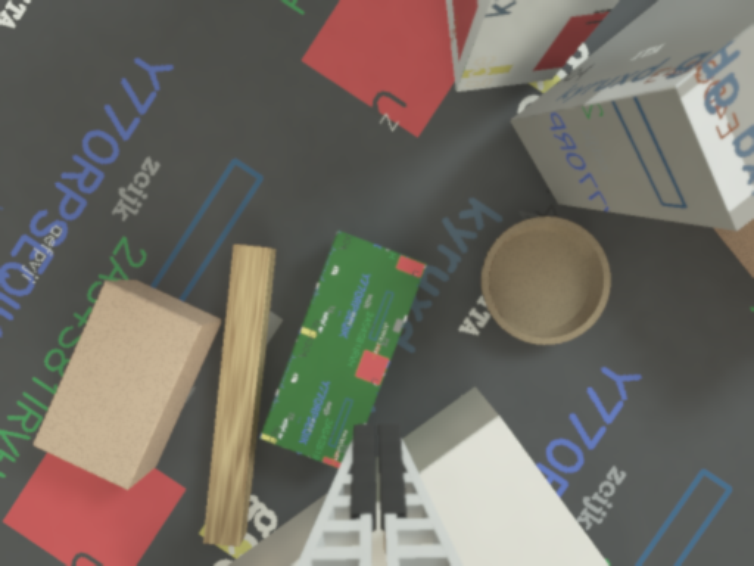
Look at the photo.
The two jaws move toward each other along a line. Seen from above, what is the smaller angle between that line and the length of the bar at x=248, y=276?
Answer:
Around 83°.
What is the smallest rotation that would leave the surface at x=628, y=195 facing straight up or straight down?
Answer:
Around 90°.
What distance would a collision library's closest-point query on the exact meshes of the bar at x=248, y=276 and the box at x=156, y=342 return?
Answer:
Around 6 mm.
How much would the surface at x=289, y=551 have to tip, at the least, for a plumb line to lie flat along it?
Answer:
Around 0°.
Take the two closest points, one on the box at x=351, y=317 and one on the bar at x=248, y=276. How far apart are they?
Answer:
Around 8 mm.
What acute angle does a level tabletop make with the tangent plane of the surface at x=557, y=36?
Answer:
Around 90°.
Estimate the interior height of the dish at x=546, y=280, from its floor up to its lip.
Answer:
Around 9 mm.
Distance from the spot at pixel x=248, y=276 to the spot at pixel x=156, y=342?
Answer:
Around 50 mm.
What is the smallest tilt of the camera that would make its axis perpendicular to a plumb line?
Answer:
Around 89°.
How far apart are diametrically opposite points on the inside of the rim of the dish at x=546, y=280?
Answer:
Around 55 mm.
